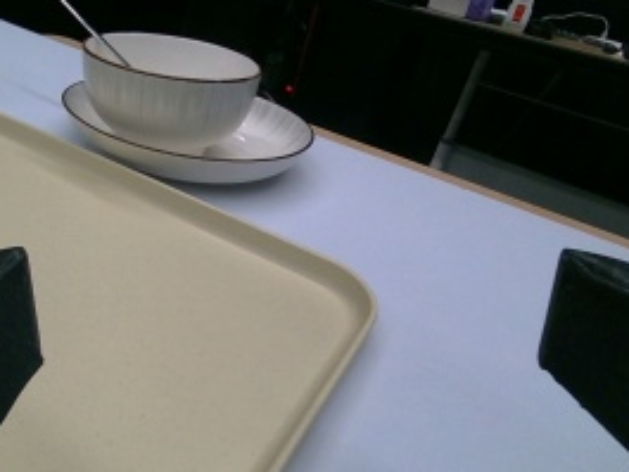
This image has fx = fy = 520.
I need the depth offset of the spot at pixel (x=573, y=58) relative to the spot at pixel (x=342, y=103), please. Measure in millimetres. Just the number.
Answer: -597
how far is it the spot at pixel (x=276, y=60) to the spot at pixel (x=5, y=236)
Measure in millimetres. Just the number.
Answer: 1529
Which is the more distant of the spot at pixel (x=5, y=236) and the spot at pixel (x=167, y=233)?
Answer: spot at pixel (x=167, y=233)
